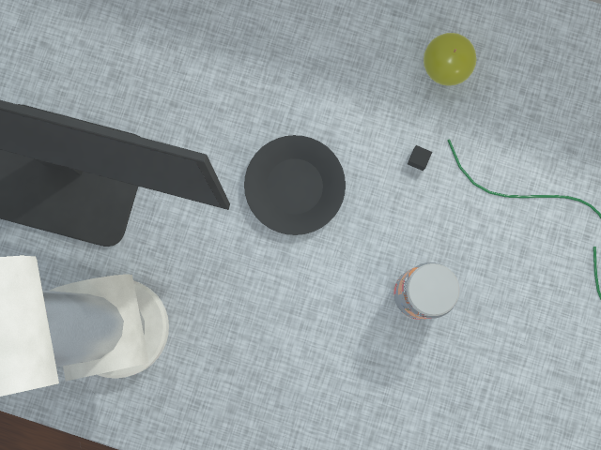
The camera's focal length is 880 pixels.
> Work out how far the block at <420, 157> is from the plate at <295, 185>. Answer in m.
0.18 m
> How far is the spot at pixel <531, 367> located from the monitor at <83, 193>, in m?
0.69 m
> Please report the distance between the lens and the monitor at <83, 193>. Answer in m.
1.27 m
> Could you estimate how far the plate at <295, 185> is from the camera, in m?
1.28 m
> What's the depth to the block at <420, 157>, in m?
1.26 m
